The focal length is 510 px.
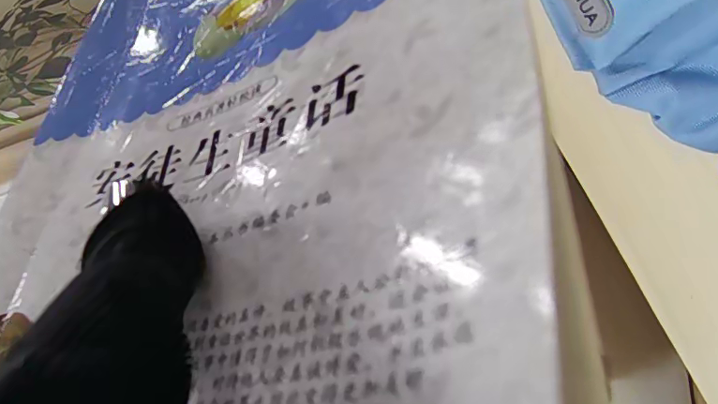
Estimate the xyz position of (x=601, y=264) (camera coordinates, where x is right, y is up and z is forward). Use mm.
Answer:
(245, -67, 578)

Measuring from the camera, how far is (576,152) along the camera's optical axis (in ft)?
1.865

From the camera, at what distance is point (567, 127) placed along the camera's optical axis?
0.571m

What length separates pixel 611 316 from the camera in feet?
1.849

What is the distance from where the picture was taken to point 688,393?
54.6 cm

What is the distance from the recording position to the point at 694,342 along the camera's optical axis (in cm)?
47.7

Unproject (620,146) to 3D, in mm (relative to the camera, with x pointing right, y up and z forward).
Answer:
(221, 45, 496)

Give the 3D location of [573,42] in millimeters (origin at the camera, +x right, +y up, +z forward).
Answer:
(138, 104, 380)

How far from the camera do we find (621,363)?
0.552 meters

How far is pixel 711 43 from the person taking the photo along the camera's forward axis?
29.0 cm

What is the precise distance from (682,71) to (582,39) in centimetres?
7.3

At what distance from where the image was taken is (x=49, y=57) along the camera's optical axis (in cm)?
74.3

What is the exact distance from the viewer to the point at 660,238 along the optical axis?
1.567ft
